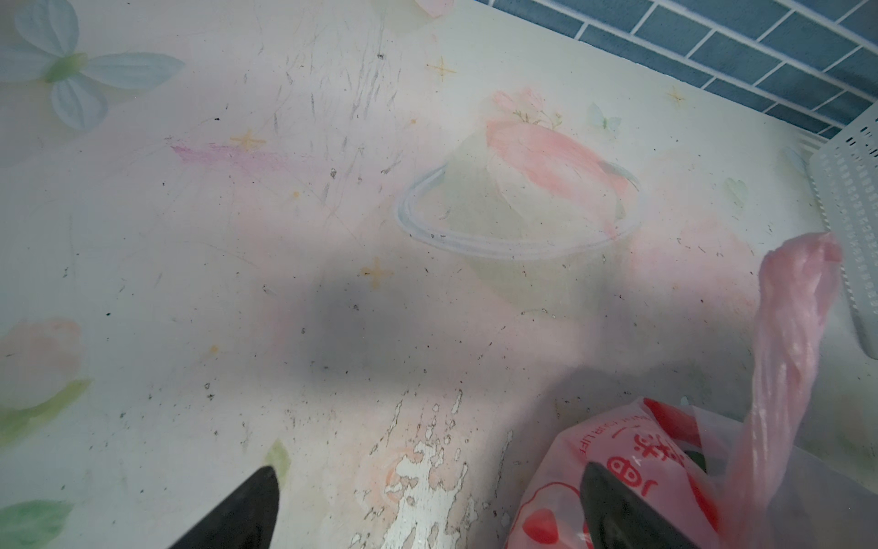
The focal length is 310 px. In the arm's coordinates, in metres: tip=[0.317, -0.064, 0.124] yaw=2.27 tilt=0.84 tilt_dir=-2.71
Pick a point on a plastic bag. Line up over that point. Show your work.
Plastic bag: at (647, 437)
Where the gripper would land: (379, 437)
Gap right in the image ≈ 0.150 m
Gap up in the image ≈ 0.000 m
Image right, in the arm's axes = (cos(yaw), sin(yaw)) = (cos(2.27), sin(2.27)) = (-0.644, 0.765)
Image up, in the arm's axes = (-sin(yaw), cos(yaw)) = (-0.765, -0.644)
Move = gap right × image right + gap up × image up = 0.150 × (-0.644, 0.765) + 0.000 × (-0.765, -0.644) = (-0.097, 0.115) m
New position = tip + move = (0.317, -0.064) + (-0.097, 0.115) = (0.220, 0.051) m
Distance to move = √((-0.097)² + 0.115²) = 0.150 m
Lined up before moving (within 0.02 m)? 0.150 ≥ 0.02, so no
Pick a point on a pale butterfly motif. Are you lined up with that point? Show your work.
Pale butterfly motif: at (596, 119)
Where the gripper would land: (379, 437)
Gap right in the image ≈ 0.235 m
Gap up in the image ≈ 0.313 m
Image right, in the arm's axes = (cos(yaw), sin(yaw)) = (cos(2.27), sin(2.27)) = (-0.644, 0.765)
Image up, in the arm's axes = (-sin(yaw), cos(yaw)) = (-0.765, -0.644)
Move = gap right × image right + gap up × image up = 0.235 × (-0.644, 0.765) + 0.313 × (-0.765, -0.644) = (-0.391, -0.022) m
New position = tip + move = (0.317, -0.064) + (-0.391, -0.022) = (-0.074, -0.086) m
Distance to move = √((-0.391)² + (-0.022)²) = 0.392 m
Lined up (within 0.02 m)? 0.392 ≥ 0.02, so no
